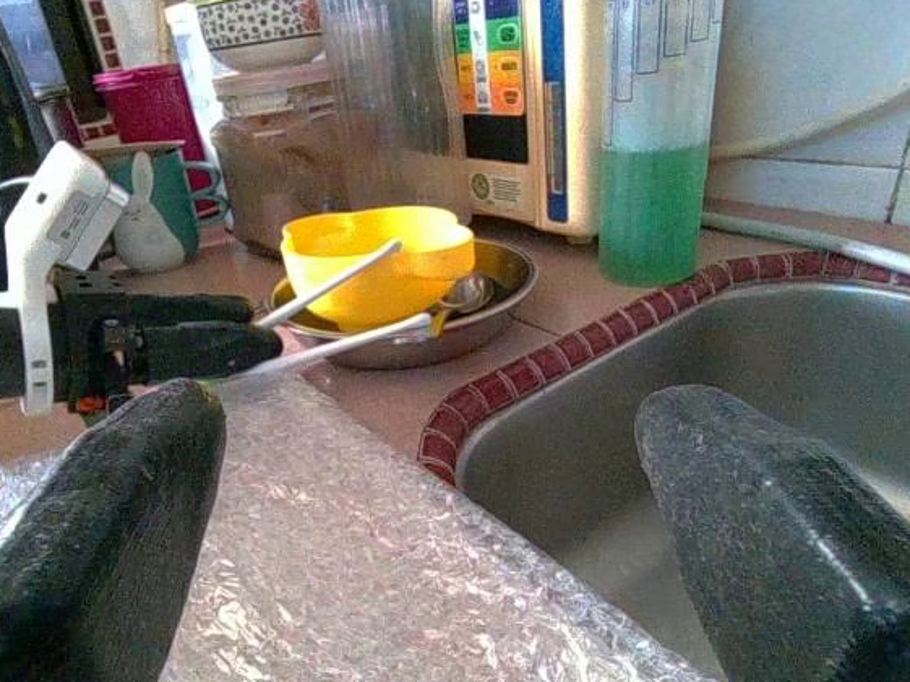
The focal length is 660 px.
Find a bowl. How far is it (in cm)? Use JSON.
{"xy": [323, 244], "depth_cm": 44.2}
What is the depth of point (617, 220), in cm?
40.5
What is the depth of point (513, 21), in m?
0.424
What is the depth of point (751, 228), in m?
0.454
